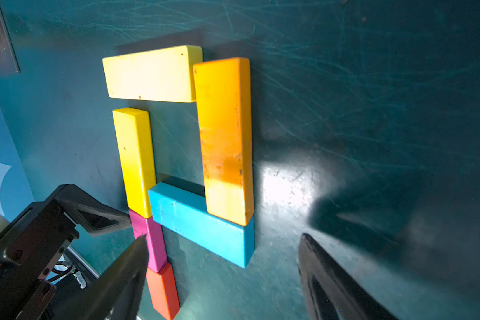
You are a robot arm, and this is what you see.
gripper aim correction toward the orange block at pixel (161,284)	left: 5.9 cm; down: 11.7 cm
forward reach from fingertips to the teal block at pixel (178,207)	4.6 cm
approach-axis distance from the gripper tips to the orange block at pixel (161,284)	5.0 cm
